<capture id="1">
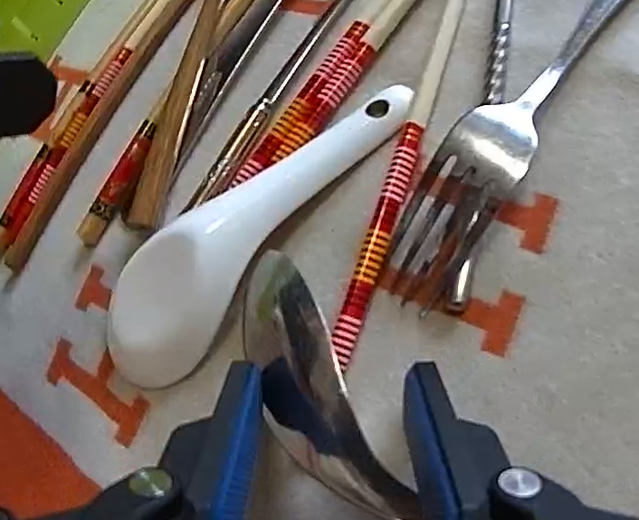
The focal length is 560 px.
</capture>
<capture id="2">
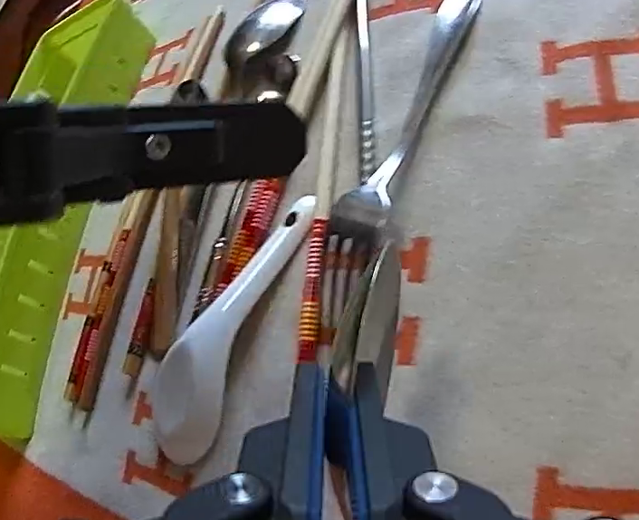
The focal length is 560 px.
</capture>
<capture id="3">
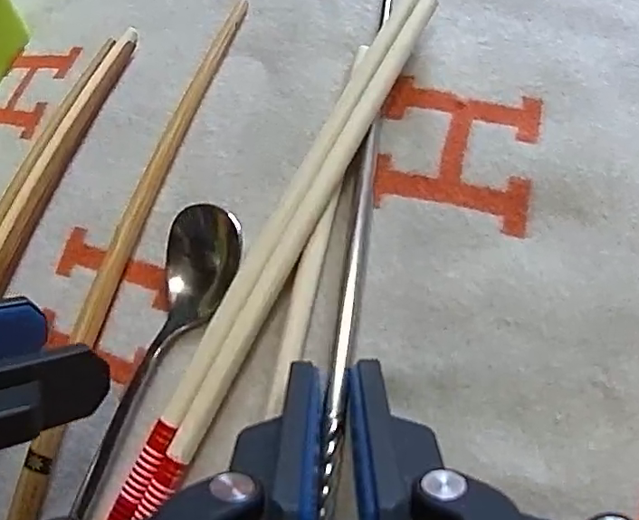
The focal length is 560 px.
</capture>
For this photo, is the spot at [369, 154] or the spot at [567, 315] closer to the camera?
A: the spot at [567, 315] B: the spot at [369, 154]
A
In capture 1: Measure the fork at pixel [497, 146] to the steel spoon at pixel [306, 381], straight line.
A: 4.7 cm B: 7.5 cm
B
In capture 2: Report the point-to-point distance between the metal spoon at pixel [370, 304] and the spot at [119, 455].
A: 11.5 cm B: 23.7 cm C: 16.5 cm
C
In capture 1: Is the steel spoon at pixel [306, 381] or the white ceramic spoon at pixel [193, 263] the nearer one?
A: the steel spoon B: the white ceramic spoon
A
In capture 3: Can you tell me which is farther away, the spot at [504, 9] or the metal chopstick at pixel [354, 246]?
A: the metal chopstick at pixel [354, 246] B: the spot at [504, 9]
B
